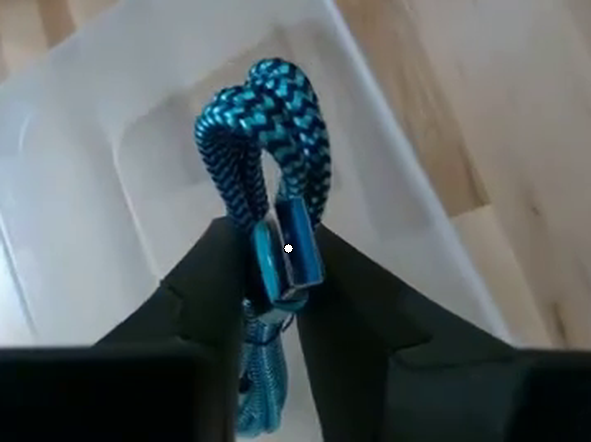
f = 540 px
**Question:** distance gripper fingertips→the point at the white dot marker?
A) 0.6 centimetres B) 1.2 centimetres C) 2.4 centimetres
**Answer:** C

